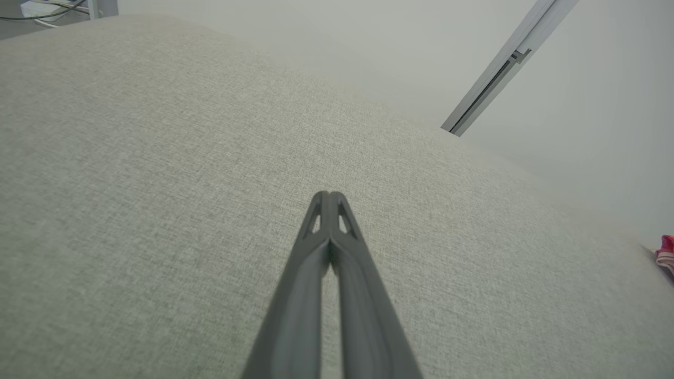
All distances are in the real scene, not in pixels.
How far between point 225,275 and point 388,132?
24.6cm

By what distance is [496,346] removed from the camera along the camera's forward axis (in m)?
0.166

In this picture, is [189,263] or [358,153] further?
[358,153]

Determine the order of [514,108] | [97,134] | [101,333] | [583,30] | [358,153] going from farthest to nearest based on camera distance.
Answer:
[514,108], [583,30], [358,153], [97,134], [101,333]

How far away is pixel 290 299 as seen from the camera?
60mm

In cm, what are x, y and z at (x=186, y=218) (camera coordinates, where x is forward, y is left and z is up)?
(15.0, 9.0, -2.3)

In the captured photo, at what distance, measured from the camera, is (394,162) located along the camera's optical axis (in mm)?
269

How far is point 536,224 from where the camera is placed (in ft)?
0.945

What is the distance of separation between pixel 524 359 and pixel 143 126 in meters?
0.317

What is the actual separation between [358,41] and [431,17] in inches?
6.83

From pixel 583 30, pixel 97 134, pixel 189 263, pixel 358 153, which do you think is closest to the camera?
pixel 189 263

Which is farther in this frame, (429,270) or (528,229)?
(528,229)

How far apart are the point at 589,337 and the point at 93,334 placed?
0.334 metres

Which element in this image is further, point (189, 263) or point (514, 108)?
point (514, 108)

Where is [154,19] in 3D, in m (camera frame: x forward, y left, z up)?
(0.341, 0.252, 0.219)

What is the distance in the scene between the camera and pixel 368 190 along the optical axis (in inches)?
8.73

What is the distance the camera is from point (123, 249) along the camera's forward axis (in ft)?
0.421

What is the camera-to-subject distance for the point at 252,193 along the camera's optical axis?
0.178 meters

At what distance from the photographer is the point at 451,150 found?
356mm

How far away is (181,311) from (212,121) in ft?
0.492

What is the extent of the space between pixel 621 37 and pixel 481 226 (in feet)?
2.138

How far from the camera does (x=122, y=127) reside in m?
0.179

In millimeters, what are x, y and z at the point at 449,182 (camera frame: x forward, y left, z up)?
(281, -123, -4)
